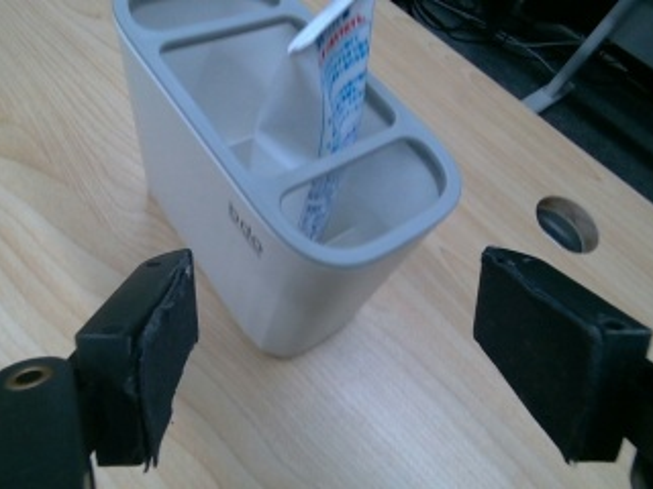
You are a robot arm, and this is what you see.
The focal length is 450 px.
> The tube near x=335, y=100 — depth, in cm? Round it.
16 cm
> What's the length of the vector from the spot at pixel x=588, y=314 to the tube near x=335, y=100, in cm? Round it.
12 cm
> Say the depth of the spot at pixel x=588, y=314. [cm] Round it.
7 cm
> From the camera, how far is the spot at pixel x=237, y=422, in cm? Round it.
21 cm
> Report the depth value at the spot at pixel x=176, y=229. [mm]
241 mm
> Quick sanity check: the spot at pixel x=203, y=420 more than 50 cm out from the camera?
no
